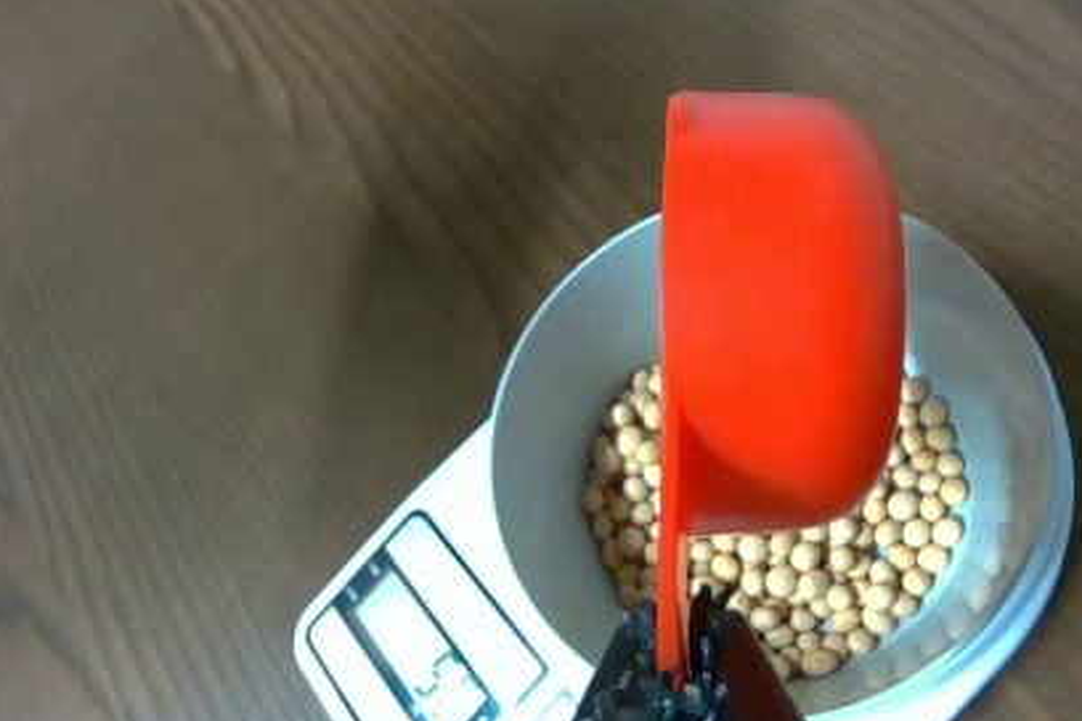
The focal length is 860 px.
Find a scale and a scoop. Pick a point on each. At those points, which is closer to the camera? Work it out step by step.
Scale: pixel (444, 674), depth ≈ 24.5 cm
Scoop: pixel (781, 213), depth ≈ 9.6 cm
Comparison: 9.6 < 24.5
Answer: scoop
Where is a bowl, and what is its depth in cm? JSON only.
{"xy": [592, 335], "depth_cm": 21.6}
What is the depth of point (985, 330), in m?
0.189
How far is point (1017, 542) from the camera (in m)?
0.200
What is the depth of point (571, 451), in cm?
21.7
